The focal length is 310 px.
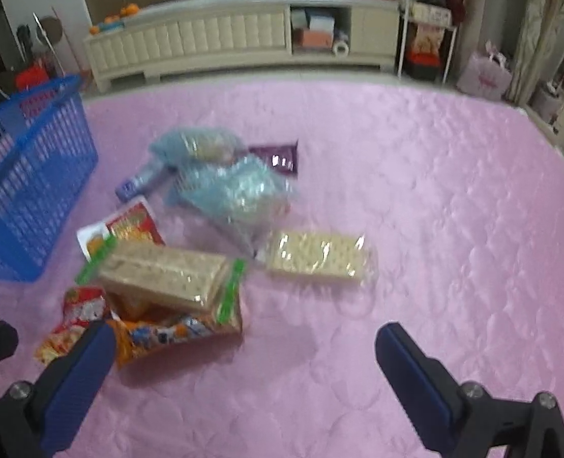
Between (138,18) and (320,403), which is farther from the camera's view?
(138,18)

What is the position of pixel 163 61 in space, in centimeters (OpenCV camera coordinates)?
(-59.3, -88.2, 137.0)

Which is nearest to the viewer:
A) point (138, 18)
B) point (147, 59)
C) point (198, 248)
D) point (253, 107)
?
point (198, 248)

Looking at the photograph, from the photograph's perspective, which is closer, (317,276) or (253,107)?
(317,276)

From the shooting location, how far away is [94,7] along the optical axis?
4.229 feet

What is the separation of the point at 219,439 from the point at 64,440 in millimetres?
147

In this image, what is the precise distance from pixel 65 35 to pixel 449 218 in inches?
87.24

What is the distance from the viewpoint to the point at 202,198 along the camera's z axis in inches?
10.82

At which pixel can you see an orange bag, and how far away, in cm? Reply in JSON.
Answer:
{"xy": [172, 331], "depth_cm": 19.9}

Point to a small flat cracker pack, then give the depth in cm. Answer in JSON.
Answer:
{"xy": [317, 258], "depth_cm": 26.0}

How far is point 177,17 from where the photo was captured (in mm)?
1188

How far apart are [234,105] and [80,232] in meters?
0.287

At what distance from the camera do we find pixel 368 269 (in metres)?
0.259

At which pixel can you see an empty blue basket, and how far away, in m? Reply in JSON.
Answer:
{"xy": [10, 192], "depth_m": 0.190}

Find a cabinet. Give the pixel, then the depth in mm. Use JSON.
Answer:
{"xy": [244, 31], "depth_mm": 1296}

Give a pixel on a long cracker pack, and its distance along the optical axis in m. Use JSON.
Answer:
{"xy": [165, 277], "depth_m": 0.225}

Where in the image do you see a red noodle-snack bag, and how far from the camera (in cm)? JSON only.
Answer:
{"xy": [76, 316], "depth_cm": 21.7}

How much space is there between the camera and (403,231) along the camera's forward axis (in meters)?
0.284

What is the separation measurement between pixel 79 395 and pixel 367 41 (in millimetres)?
1710

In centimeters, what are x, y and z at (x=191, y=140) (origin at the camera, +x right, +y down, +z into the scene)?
(-9.1, -9.2, 30.1)

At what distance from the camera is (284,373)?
0.671 ft

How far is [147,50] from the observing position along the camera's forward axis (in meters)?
1.304

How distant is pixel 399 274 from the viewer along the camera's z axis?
255 millimetres
